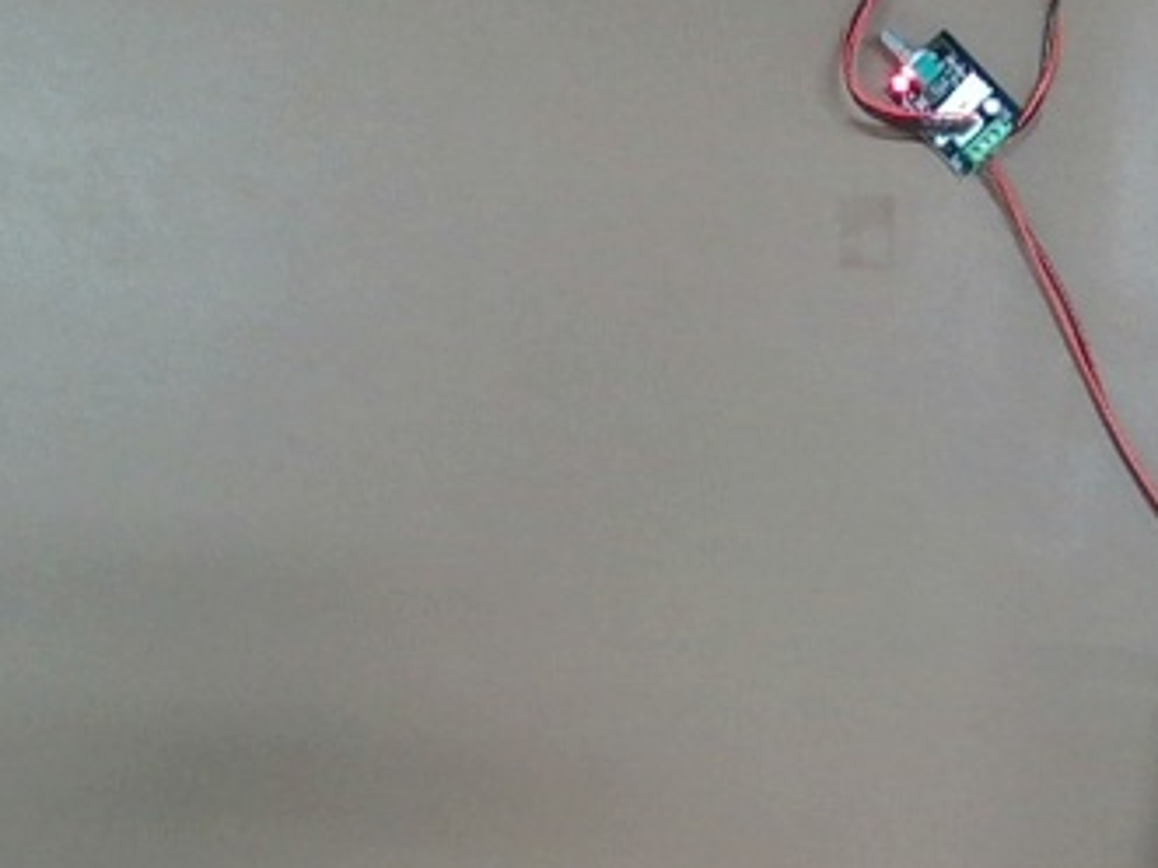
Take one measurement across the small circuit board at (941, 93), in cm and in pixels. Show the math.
Real span ≈ 5.4 cm
Edges: (901, 53), (995, 147)
Span in pixels = √((995 − 901)² + (147 − 53)²) = 133 px
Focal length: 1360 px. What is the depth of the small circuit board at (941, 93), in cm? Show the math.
Distance from the camera = focal length × real span / span in pixels = 1360 × 5.4 / 133 = 55.2 cm
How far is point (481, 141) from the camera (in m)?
0.55
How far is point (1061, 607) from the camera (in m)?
0.58
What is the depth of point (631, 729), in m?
0.58
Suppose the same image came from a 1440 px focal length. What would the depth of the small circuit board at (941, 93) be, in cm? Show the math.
Distance from the camera = focal length × real span / span in pixels = 1440 × 5.4 / 133 = 58.5 cm
